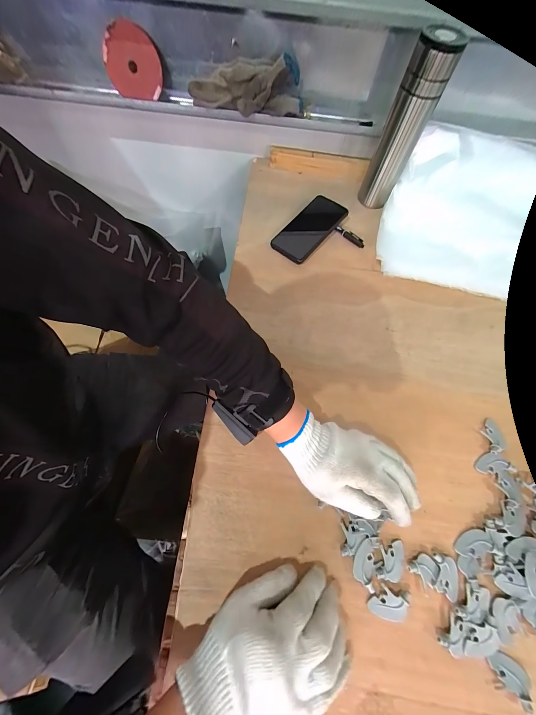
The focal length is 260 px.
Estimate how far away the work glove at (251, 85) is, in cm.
48.8
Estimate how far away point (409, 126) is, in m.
0.423
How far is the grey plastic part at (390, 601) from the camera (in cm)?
29.5
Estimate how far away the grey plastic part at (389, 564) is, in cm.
31.1
